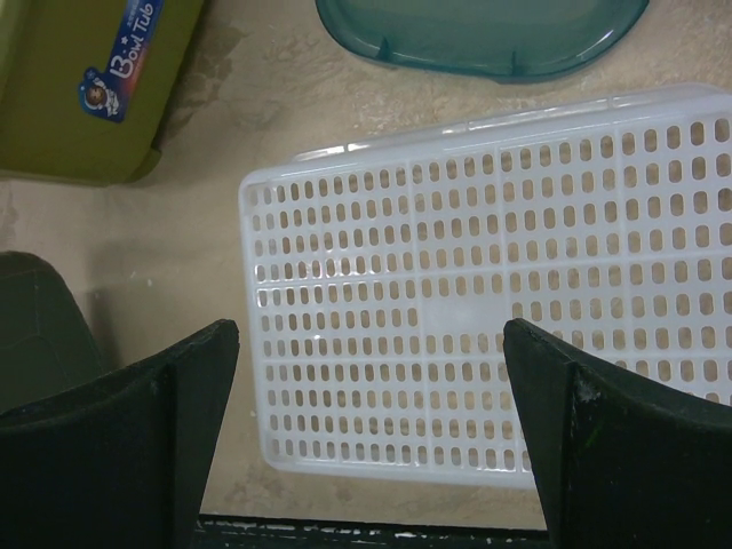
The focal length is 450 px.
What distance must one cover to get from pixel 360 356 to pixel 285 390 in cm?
5.6

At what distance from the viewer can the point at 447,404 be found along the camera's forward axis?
0.820ft

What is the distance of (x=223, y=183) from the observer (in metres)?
0.405

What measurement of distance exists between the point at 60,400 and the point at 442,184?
7.88 inches

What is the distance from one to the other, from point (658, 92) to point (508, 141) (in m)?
0.145

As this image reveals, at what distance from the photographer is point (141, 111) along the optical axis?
372 millimetres

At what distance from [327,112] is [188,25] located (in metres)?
0.141

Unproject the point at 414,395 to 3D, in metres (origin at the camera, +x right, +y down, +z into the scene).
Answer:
(0.023, 0.065, 0.256)

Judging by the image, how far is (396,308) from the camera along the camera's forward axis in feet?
0.839

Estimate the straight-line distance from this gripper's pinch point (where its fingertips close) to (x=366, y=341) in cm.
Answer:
11.5

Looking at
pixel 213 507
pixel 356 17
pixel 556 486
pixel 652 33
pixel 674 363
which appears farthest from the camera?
pixel 213 507

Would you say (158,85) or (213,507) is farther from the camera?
(213,507)

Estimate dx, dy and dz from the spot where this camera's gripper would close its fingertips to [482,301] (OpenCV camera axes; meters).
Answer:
(0.059, -0.005, 0.090)

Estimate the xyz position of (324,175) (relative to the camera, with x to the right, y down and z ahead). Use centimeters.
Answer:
(-2.9, -6.1, 26.3)

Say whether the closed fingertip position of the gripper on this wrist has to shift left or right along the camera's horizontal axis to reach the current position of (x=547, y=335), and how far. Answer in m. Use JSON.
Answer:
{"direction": "right", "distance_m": 0.049}

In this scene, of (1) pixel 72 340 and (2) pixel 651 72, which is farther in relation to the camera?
(1) pixel 72 340

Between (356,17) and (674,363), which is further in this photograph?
(356,17)

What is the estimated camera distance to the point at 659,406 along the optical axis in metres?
0.076

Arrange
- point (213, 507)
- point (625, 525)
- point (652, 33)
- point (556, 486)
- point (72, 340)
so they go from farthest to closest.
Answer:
point (213, 507) > point (72, 340) > point (652, 33) > point (556, 486) > point (625, 525)

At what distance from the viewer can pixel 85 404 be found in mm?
79

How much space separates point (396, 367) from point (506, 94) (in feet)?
0.703

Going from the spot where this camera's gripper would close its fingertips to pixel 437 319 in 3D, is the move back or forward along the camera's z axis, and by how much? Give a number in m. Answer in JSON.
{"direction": "forward", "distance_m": 0.099}

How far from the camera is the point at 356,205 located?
10.18 inches

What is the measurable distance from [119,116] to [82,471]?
36.1 cm

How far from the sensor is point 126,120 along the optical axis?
0.362 metres

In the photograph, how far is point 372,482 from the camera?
1.230ft

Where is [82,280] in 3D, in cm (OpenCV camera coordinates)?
(-30.5, 0.0, 46.6)
